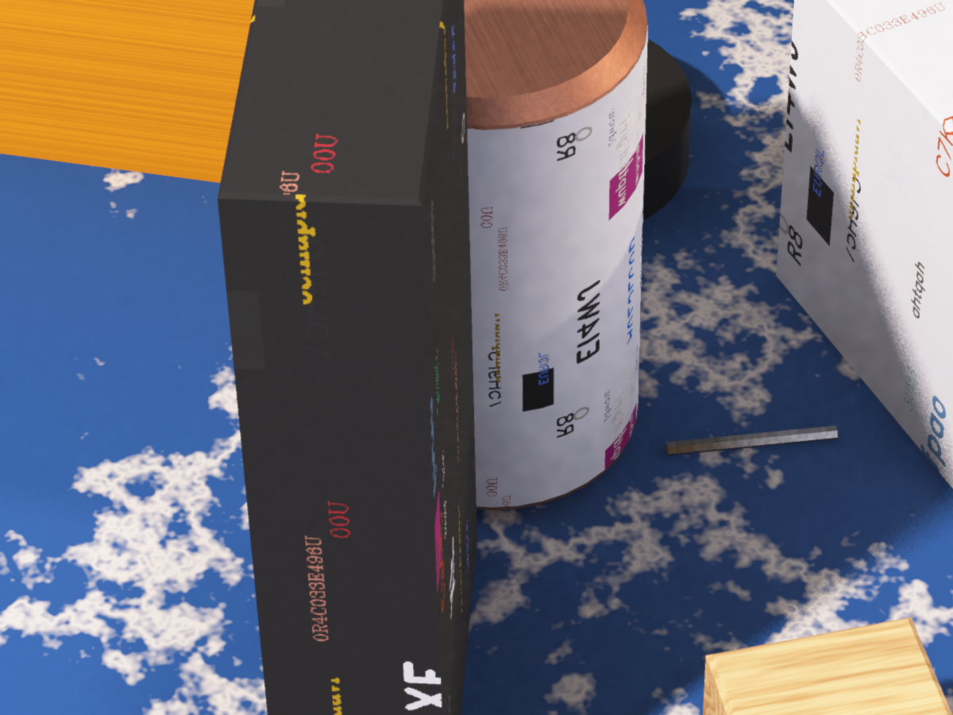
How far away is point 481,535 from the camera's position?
74.4 cm

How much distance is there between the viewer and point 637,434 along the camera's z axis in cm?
76.5

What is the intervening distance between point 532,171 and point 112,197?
18.4 centimetres

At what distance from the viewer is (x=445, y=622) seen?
2.120 ft

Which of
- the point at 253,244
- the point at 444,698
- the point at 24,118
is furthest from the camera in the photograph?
the point at 24,118

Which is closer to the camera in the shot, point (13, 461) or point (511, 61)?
point (511, 61)

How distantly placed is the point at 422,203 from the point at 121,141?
0.940 ft

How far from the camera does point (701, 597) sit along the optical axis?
28.73 inches

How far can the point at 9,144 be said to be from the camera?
0.835 meters

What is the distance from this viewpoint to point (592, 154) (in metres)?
0.678

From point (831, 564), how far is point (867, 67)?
4.34 inches

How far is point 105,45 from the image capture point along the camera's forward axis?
2.639ft

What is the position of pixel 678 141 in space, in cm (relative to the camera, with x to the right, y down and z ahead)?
(5.0, -5.3, 81.1)

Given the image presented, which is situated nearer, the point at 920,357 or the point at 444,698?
the point at 444,698

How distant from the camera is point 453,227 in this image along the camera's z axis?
628mm

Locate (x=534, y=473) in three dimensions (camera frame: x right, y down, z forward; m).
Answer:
(0.013, 0.026, 0.737)

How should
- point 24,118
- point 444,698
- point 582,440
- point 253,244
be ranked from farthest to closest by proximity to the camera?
point 24,118 → point 582,440 → point 444,698 → point 253,244

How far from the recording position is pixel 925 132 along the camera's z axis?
70.4cm

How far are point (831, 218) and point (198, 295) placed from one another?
0.507 feet

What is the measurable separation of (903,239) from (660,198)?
10.0 centimetres

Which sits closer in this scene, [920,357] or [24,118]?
[920,357]

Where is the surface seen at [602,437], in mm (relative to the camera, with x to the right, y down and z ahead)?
(28, 18, 742)

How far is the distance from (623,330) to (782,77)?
151 millimetres
